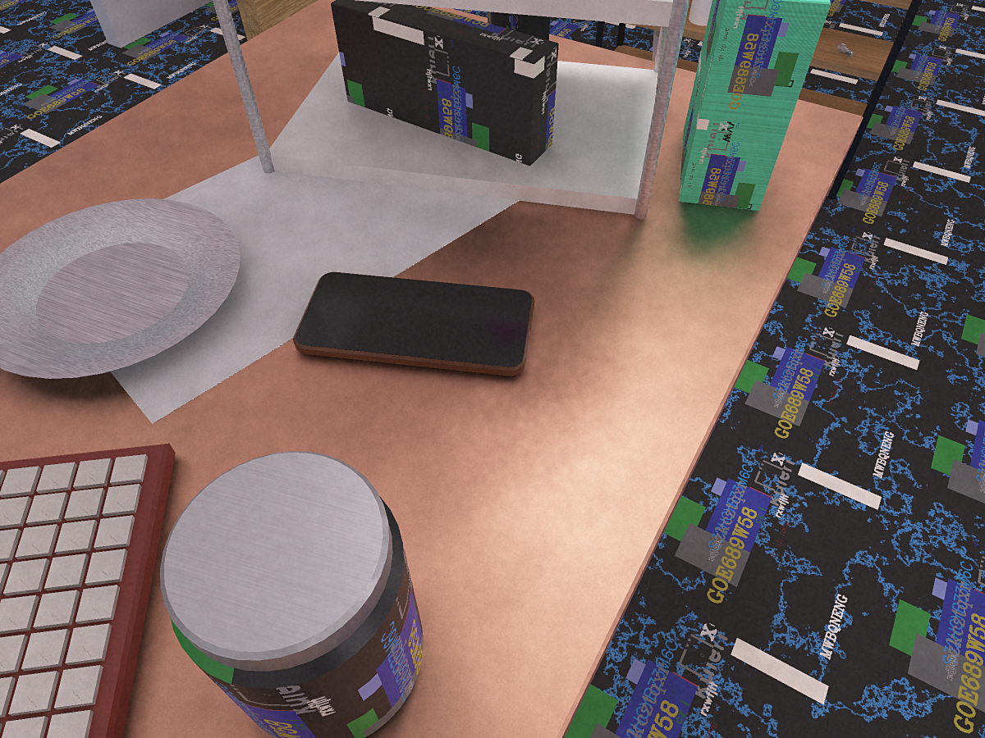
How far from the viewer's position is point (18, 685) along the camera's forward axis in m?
0.314

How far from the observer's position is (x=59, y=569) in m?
0.349

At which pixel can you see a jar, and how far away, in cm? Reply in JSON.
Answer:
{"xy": [296, 595], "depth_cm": 23.7}

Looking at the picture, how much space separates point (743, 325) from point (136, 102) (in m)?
2.114

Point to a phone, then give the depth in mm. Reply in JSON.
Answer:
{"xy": [418, 323], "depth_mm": 467}

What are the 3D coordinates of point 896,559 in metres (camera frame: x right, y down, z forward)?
(0.648, 0.306, 1.133)

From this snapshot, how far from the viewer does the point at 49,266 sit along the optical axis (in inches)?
19.97

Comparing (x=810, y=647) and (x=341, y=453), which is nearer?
(x=341, y=453)

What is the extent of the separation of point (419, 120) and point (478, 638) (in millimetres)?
432

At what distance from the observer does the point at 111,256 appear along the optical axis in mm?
518

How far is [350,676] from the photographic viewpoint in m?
0.254

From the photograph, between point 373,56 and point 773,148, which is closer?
point 773,148

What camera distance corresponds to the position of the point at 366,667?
259mm

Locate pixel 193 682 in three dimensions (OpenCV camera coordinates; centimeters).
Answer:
(-14.0, 14.7, 33.1)

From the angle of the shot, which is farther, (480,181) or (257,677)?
(480,181)

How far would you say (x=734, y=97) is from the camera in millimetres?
490

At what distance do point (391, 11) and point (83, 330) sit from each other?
33.2cm

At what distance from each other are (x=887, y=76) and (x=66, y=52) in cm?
234.6

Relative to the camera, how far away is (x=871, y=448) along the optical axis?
1270 millimetres
